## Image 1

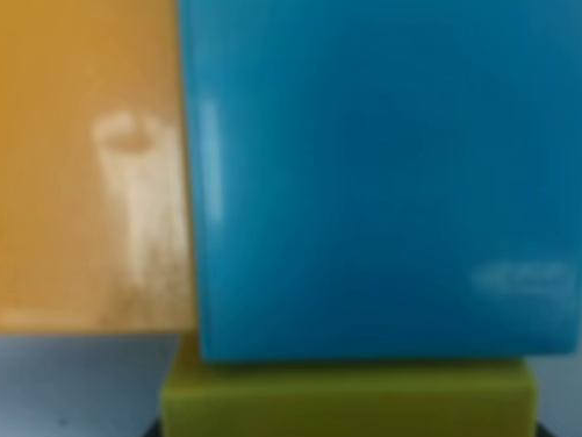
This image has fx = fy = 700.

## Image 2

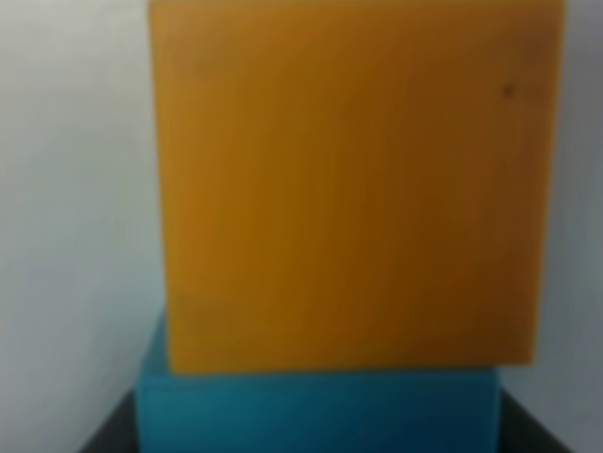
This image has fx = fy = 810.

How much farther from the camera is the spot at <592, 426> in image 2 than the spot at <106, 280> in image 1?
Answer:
41 millimeters
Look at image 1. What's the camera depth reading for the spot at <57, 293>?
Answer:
about 90 millimeters
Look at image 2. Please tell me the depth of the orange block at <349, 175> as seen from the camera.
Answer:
about 89 millimeters
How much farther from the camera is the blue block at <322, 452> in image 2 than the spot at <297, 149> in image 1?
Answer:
21 millimeters
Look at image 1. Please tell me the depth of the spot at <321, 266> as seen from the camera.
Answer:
about 81 millimeters
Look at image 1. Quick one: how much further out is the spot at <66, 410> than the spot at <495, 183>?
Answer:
about 28 millimeters
